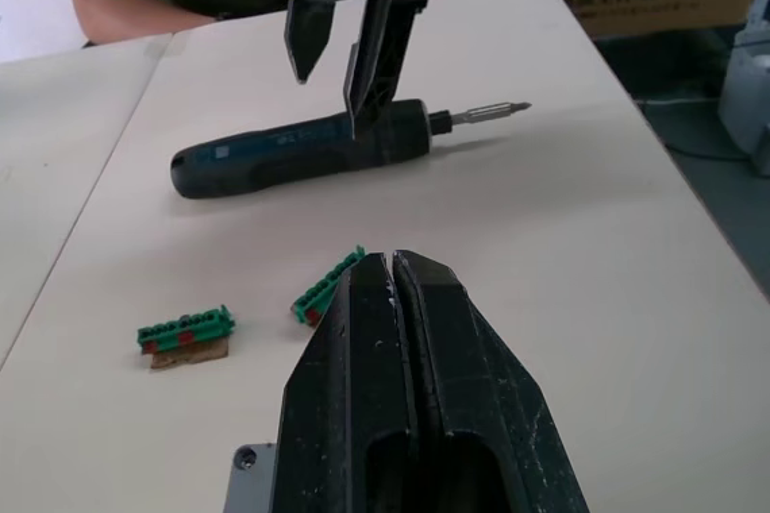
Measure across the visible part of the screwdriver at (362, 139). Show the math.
Physical span: about 24.0 cm
Edge pixels: (172, 179), (530, 104)
Span in pixels = sqrt((530 - 172)^2 + (179 - 104)^2) = 366 px
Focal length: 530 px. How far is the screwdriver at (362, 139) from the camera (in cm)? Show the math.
Depth = focal length * physical span / span in pixels = 530 * 24.0 / 366 = 34.8 cm
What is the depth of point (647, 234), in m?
0.28
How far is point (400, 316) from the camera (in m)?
0.07
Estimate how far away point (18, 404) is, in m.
0.28
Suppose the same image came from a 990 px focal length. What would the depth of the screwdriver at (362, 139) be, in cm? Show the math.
Depth = focal length * physical span / span in pixels = 990 * 24.0 / 366 = 64.9 cm
